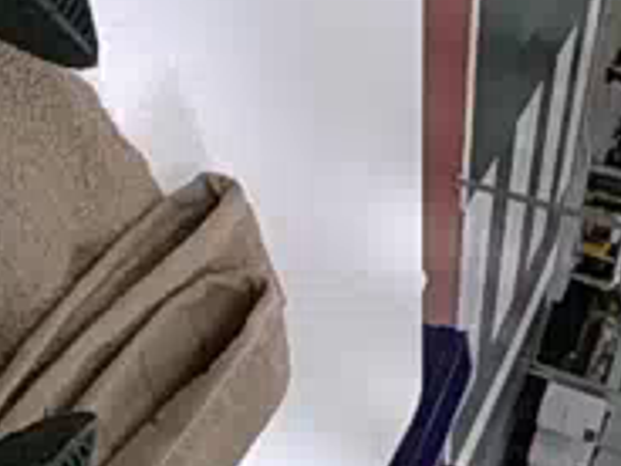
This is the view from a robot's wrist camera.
Range to pixel (541, 386)? A rough figure will do. 7.9 m
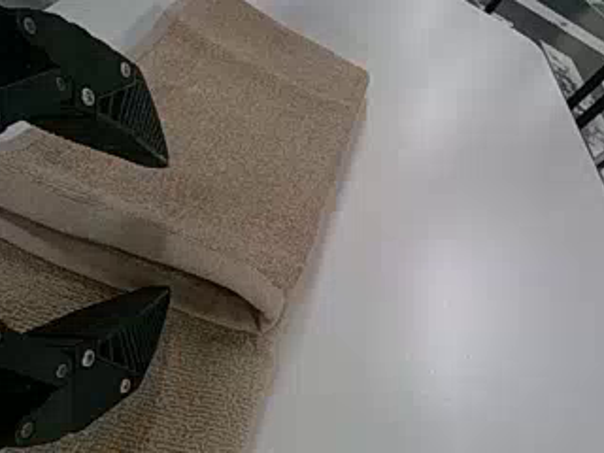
Range to pixel (410, 297)? A rough figure will do. 0.3 m
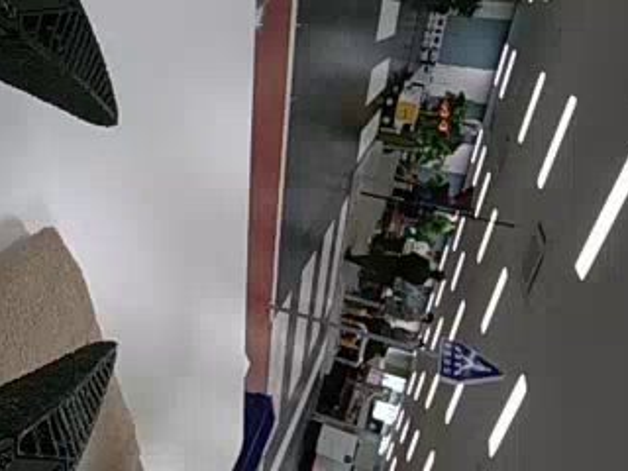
Range to pixel (613, 418)? A rough figure will do. 3.3 m
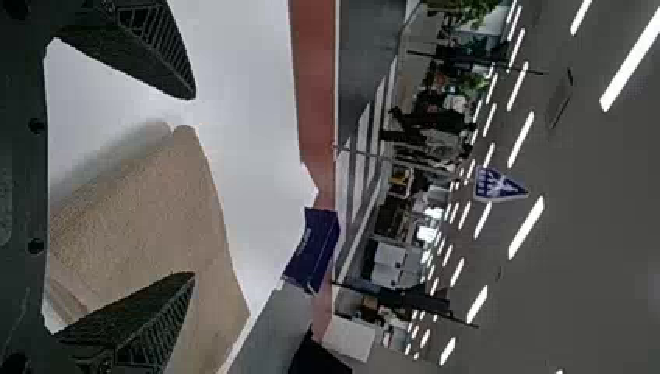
Range to pixel (635, 66)? A rough figure will do. 3.1 m
